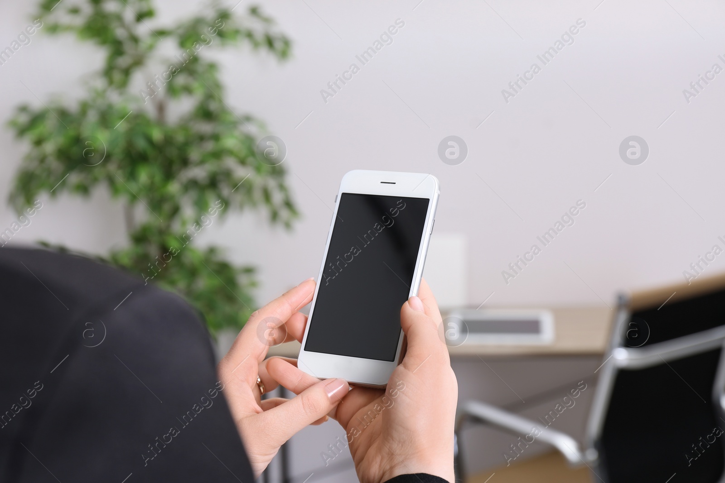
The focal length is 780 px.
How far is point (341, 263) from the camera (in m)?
0.499
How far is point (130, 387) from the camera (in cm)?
27.2
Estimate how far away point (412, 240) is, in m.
0.487
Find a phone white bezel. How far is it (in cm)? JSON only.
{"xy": [391, 189], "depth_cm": 51.6}
